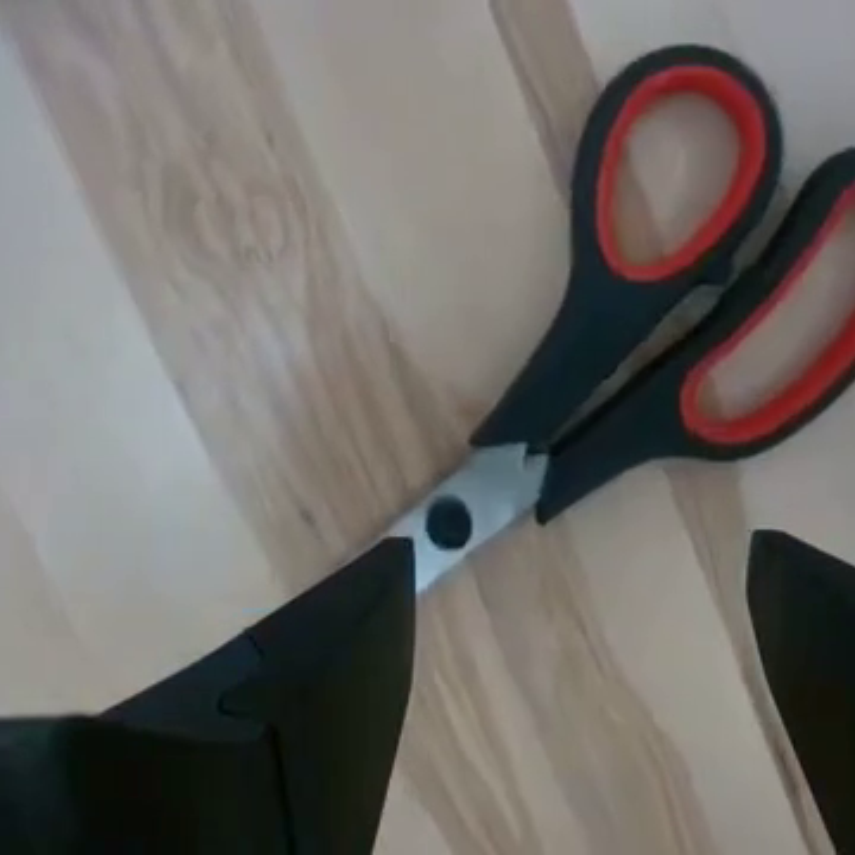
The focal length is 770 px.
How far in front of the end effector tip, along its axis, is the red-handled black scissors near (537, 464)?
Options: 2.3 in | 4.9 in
2.3 in
